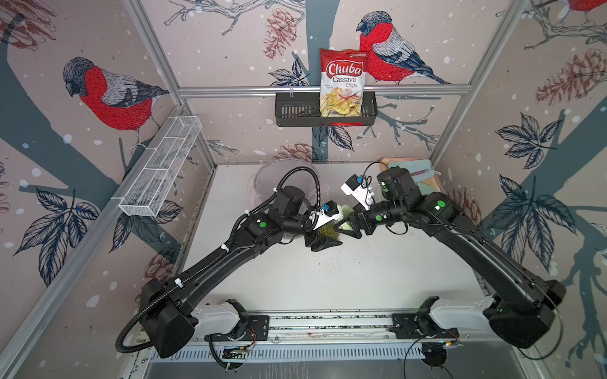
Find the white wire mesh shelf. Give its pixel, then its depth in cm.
(180, 134), 92.9 cm
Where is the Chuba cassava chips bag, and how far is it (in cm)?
(342, 73), 85.9 cm
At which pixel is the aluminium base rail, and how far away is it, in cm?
(348, 328), 75.5 cm
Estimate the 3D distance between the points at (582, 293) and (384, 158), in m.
0.83
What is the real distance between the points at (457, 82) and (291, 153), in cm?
81.8
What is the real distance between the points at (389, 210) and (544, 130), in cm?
56.0
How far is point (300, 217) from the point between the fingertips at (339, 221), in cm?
11.6
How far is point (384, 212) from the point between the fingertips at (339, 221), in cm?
14.5
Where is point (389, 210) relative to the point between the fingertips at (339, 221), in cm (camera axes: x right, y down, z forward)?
10.8, -4.5, -9.9
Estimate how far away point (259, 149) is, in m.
1.23
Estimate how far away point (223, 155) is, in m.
1.25
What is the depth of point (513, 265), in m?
0.41
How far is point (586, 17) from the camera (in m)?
0.57
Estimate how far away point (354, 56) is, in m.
0.85
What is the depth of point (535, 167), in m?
0.71
